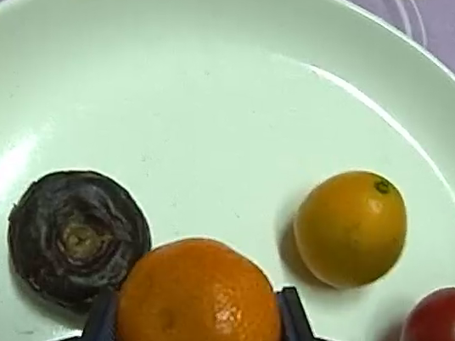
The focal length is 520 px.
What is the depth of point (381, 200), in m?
0.147
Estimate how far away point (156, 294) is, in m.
0.106
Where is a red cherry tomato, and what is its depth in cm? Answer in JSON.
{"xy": [451, 324], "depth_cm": 13.9}
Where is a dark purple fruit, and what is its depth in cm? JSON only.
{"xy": [78, 231], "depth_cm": 13.5}
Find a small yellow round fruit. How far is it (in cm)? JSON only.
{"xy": [352, 220], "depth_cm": 14.6}
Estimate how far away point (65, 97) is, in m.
0.172
